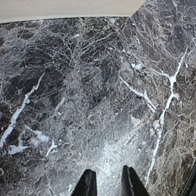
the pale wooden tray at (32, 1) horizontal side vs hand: left
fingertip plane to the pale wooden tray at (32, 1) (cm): 14.8
